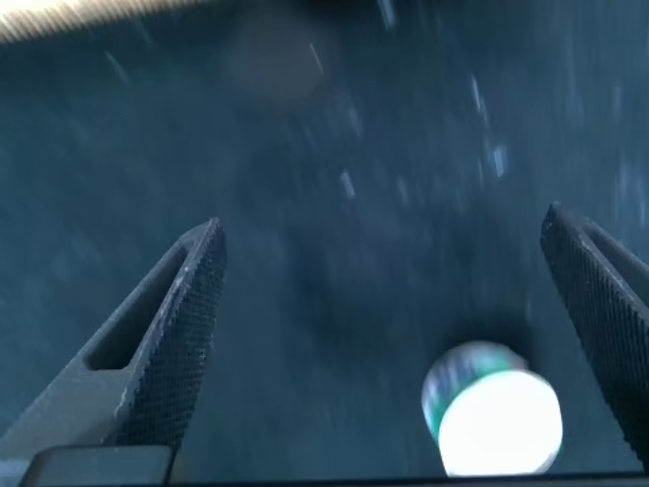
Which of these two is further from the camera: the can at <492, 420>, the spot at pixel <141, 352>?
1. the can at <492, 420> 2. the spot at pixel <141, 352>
1.
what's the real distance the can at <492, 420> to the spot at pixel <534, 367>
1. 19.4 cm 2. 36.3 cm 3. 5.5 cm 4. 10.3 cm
3.
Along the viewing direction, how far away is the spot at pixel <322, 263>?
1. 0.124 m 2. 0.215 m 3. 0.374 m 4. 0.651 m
2.
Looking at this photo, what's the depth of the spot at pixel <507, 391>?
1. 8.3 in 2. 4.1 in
1.
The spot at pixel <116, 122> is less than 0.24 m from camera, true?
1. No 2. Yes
2.
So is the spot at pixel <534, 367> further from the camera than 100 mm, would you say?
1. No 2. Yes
2.
